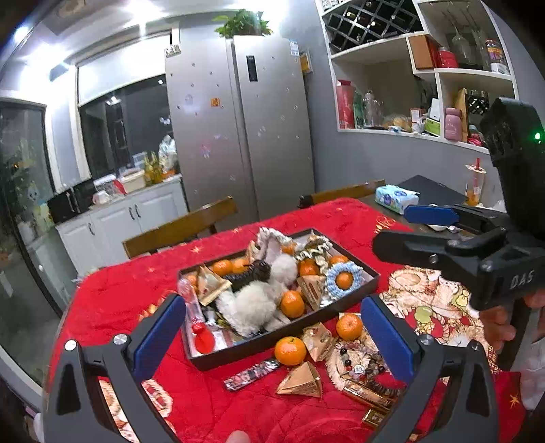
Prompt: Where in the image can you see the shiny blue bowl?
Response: Shiny blue bowl not visible.

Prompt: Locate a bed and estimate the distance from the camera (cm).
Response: Not found.

Prompt: What's the z-distance of the patterned bar from the camera, in cm?
Response: 22.8

Prompt: Where in the image do you see a loose tangerine, and how far from the camera (in cm)?
Response: x=290, y=350, 22.8 cm

Prompt: Do you think the point at x=282, y=320 or the point at x=325, y=168 is closer to the camera?
Response: point at x=282, y=320

Prompt: Length of the straight line joining the gold pyramid packet near x=301, y=378 and the point at x=407, y=203, in cm?
Response: 61.7

Prompt: How far away from the viewer does the red cloth near x=115, y=296 sit, in cm?
Response: 37.3

